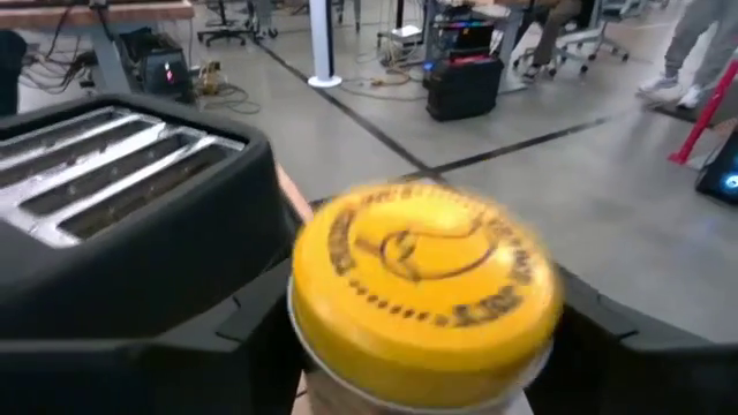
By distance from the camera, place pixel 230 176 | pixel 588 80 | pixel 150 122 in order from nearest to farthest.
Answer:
pixel 230 176 → pixel 150 122 → pixel 588 80

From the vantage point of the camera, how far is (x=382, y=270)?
0.223 feet

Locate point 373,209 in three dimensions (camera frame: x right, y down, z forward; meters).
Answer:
(0.001, 0.000, 0.080)

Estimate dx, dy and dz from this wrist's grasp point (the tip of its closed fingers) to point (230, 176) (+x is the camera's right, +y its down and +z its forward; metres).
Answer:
(-0.108, -0.040, 0.157)

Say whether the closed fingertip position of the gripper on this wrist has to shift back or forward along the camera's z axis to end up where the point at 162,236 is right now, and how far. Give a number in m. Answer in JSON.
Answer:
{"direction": "forward", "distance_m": 0.117}

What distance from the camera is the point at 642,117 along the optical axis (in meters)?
2.659

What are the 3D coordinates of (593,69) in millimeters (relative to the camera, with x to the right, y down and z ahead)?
(2159, -1319, 3553)

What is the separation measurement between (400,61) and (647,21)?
3029 mm

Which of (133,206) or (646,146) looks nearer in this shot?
(133,206)

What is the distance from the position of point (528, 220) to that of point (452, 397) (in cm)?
181.0

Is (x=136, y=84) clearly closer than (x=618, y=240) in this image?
No

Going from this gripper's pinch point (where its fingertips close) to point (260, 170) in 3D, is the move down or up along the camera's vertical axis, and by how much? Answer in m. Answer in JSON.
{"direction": "up", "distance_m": 0.048}

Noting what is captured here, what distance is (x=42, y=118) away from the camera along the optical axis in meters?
0.335

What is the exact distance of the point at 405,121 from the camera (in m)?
2.589

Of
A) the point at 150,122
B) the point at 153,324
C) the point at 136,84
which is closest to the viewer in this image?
the point at 153,324

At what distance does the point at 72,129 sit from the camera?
0.334 meters

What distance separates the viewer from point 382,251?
0.071 metres

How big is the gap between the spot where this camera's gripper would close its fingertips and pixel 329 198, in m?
1.747

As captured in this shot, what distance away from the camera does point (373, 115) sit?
2660 millimetres

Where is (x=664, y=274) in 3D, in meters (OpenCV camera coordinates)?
(1.160, 0.262, 1.448)

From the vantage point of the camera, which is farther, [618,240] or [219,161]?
[618,240]

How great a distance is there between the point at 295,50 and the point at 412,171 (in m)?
2.617

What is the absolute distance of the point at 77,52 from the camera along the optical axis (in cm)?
177.6

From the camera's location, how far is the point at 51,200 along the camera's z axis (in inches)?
9.74

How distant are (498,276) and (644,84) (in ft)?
12.697

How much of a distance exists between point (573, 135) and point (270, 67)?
2.715 metres

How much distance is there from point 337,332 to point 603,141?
278.1 cm
